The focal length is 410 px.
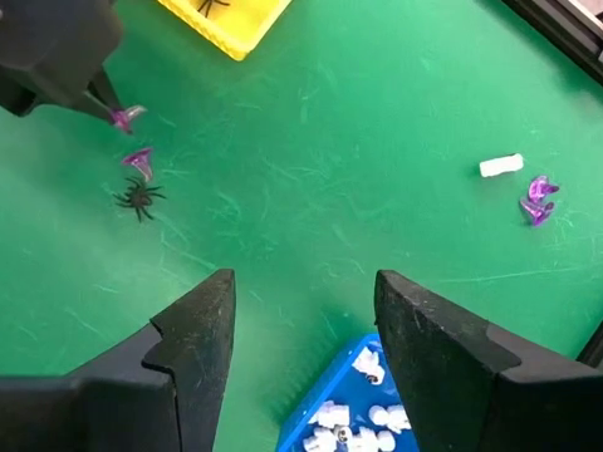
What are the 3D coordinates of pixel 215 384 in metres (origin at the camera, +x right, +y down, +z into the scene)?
(-0.018, 0.032, 0.082)

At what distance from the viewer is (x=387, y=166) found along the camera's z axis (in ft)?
1.04

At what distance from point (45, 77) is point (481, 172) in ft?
0.95

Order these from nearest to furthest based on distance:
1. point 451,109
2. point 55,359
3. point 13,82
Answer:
point 13,82 → point 55,359 → point 451,109

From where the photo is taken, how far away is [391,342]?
0.316 feet

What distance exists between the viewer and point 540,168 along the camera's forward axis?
33.4 centimetres

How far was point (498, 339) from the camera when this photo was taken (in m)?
0.07

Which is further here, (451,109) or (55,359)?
(451,109)

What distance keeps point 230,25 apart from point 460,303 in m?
0.27

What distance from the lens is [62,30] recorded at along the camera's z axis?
144mm

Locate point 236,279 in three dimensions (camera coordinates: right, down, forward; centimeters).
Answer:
(-4.8, 3.9, 29.8)

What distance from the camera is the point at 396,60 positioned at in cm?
31.8

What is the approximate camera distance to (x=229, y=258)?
11.70 inches

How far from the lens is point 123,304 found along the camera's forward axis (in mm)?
285

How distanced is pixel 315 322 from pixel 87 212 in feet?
0.60

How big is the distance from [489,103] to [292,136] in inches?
6.28

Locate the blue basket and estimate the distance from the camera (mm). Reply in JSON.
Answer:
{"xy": [361, 414], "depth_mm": 304}
